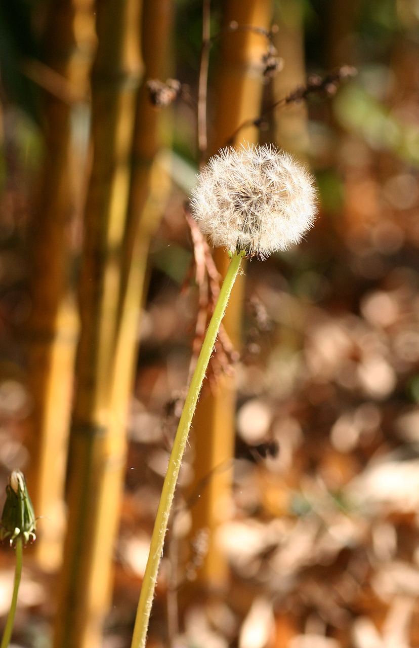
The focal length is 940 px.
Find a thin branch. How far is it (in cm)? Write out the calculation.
Position in the image: (302, 95)
Edge pixels: (224, 145), (354, 68)
Span in the image = sqrt((354 - 224)^2 + (145 - 68)^2) = 151 px
Real span ≈ 6.3 cm
Depth = focal length * real span / span in the image = 940 * 6.3 / 151 = 39.2 cm
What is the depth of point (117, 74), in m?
0.426
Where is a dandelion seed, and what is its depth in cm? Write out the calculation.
Position in the image: (254, 199)
Edge pixels: (192, 194), (315, 205)
Span in the image = sqrt((315 - 192)^2 + (205 - 194)^2) = 123 px
Real span ≈ 4.2 cm
Depth = focal length * real span / span in the image = 940 * 4.2 / 123 = 32.1 cm
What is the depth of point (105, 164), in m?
0.432
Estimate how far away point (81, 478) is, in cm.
46.4
